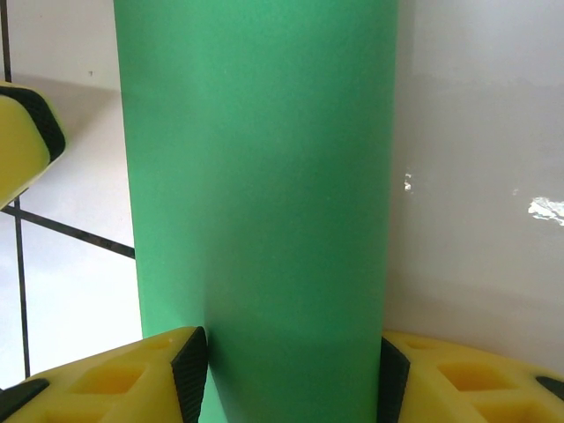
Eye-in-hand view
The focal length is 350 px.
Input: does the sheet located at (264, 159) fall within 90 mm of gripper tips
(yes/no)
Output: Yes
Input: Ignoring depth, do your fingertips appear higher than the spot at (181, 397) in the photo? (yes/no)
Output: Yes
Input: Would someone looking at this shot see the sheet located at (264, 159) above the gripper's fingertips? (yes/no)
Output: Yes
